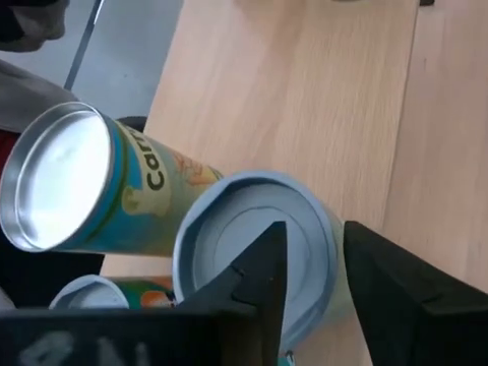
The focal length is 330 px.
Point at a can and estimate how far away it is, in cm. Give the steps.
Position in the image: (101, 188)
Edges: (72, 250), (133, 130)
Size in pixels = √((133 − 72)² + (250 − 130)²) = 135 px
Actual size ≈ 5.8 cm
Distance from the camera = focal length × actual size ÷ size in pixels = 330 × 5.8 ÷ 135 = 14.2 cm
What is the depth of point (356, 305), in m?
0.093
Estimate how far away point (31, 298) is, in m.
0.533
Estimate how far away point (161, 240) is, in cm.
16.8
